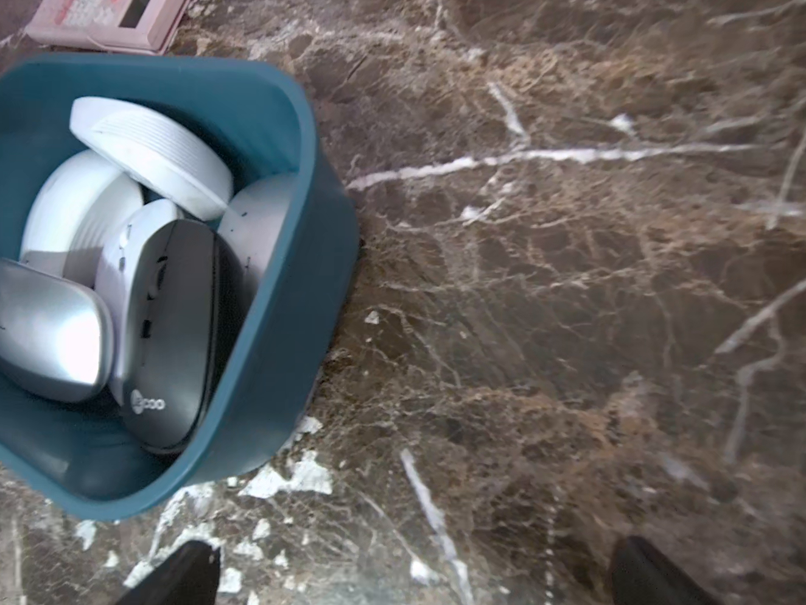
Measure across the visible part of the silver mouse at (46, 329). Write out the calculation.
Physical span ≈ 5.4 cm
Opposite edges: (25, 389), (64, 279)
Span in the image = √((64 - 25)² + (389 - 279)²) = 117 px
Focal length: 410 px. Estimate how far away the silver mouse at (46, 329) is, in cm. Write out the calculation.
Distance = focal length · physical span / span in the image = 410 · 5.4 / 117 = 18.9 cm
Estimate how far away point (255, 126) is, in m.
0.187
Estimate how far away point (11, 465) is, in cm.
14.7
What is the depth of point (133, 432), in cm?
16.4
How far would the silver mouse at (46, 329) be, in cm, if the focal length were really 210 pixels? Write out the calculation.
Distance = focal length · physical span / span in the image = 210 · 5.4 / 117 = 9.7 cm
